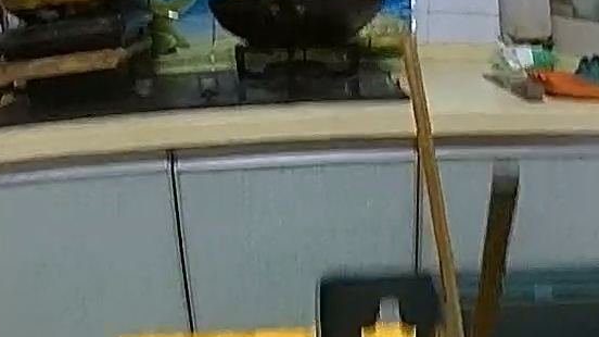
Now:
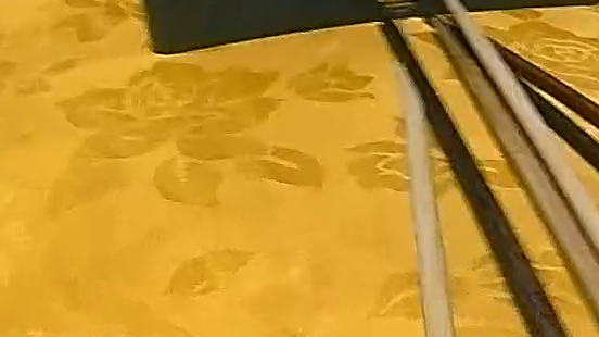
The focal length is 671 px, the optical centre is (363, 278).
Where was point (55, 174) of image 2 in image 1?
out of view
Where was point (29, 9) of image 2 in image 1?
out of view
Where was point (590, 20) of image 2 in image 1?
out of view
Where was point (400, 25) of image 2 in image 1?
out of view
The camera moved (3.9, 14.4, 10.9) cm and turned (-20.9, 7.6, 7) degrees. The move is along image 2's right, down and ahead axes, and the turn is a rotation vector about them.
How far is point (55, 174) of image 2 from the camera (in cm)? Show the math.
In image 1: out of view, so can't triangulate
Depth ≈ 20.2 cm
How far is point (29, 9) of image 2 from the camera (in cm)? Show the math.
In image 1: out of view, so can't triangulate
Depth ≈ 31.0 cm
